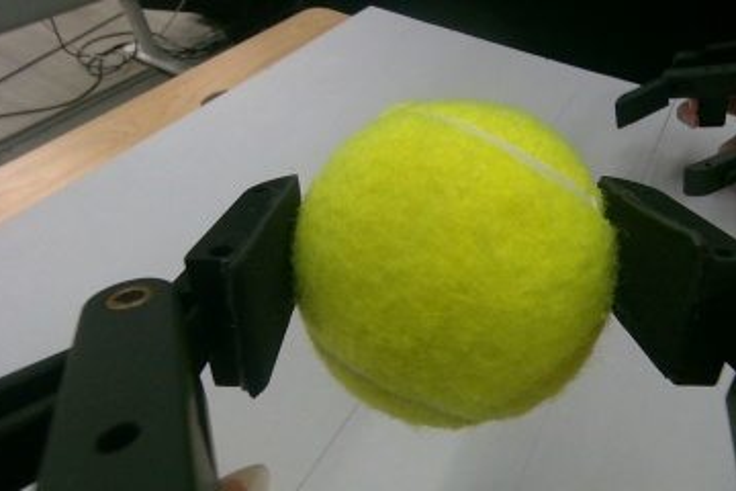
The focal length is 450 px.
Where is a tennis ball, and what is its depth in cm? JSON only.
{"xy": [452, 246], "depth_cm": 6.3}
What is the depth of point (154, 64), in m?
1.759
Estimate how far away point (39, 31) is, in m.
1.933
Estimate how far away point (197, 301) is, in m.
0.074
